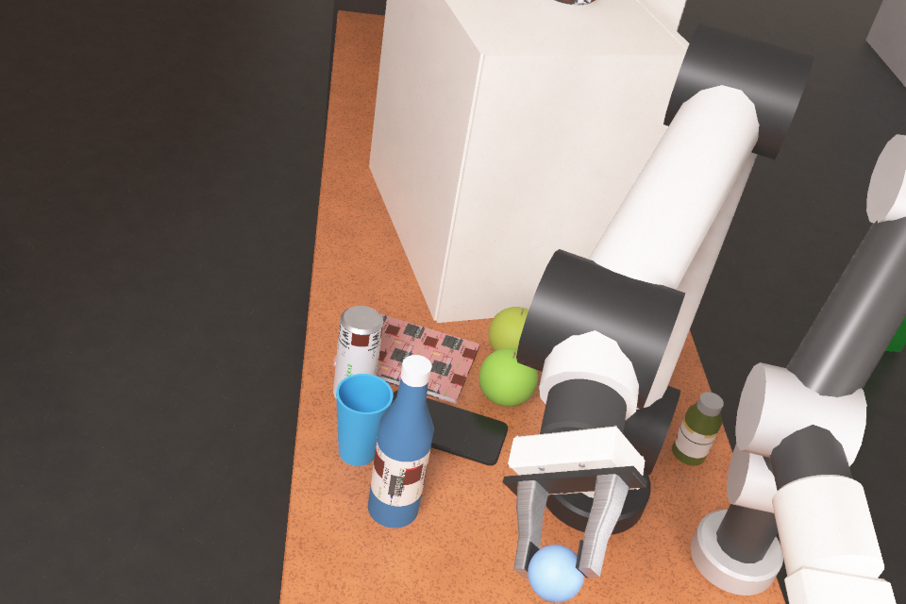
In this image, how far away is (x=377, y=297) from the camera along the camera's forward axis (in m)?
1.447

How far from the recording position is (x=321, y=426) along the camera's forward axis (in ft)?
4.064

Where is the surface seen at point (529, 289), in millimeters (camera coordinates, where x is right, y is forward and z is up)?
(112, 1435, 19)

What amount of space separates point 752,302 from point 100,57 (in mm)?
2192

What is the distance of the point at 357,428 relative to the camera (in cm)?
114.6

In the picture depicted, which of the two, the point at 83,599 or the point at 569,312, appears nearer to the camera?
the point at 569,312

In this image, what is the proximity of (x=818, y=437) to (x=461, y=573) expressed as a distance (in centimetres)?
45.9

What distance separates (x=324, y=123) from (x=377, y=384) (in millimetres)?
2063

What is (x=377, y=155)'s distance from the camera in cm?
165.9

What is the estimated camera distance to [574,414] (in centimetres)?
74.1

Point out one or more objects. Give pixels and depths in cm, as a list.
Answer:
- bottle [698,429]: 124.0 cm

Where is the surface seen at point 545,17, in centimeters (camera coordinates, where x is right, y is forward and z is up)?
(12.0, 127.3, 36.7)

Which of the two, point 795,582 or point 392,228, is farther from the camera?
point 392,228

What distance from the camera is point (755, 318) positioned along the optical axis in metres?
2.649

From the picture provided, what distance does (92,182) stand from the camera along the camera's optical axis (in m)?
2.685

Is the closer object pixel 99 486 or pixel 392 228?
pixel 392 228

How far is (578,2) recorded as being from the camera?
1.311 m

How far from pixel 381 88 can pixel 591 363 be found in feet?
3.126
